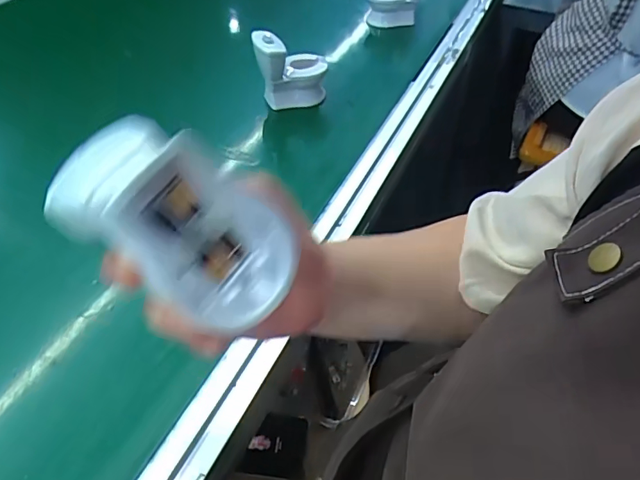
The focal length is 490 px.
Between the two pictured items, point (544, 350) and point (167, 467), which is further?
point (167, 467)

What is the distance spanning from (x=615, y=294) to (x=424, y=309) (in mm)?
152

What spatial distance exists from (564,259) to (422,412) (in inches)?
4.96

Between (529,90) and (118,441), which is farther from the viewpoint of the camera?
(529,90)

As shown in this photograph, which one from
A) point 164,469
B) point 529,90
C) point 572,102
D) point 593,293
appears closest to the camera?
point 593,293

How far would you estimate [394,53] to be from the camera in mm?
963

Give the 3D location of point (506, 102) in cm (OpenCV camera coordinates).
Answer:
(44.0, -32.5, 115.5)

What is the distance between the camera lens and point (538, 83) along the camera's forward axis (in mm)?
1055

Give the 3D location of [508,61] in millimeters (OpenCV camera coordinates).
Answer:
(406, -384, 1056)

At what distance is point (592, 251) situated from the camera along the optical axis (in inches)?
9.22

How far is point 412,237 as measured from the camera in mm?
403

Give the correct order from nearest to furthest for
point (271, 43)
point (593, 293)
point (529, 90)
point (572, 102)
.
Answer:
point (593, 293) < point (271, 43) < point (572, 102) < point (529, 90)

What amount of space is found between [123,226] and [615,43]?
0.983 m

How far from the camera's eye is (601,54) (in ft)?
3.013

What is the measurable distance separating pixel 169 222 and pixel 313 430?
422mm

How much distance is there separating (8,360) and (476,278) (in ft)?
3.520

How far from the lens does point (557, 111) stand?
102.9 cm

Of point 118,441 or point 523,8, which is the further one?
point 523,8

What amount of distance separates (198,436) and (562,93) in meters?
0.977

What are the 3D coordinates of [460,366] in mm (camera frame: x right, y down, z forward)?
(83, 75, 288)

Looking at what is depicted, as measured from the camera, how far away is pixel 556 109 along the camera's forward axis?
40.62 inches

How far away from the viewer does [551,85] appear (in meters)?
1.019

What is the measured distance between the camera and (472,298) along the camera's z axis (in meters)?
0.353
